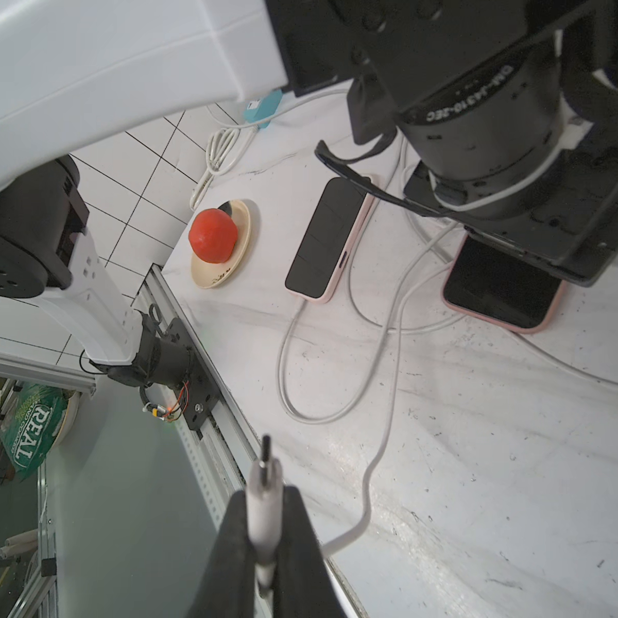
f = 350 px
Question: Would you say the red ball is wider than 4 cm? True or false?
Answer: true

Question: Where along the depth axis is the phone at (345, 204), counting from the camera?
Answer: Roughly 42.2 cm from the viewpoint.

Question: If I'm looking through this camera, how far away is the red ball?
Answer: Looks like 53.8 cm.

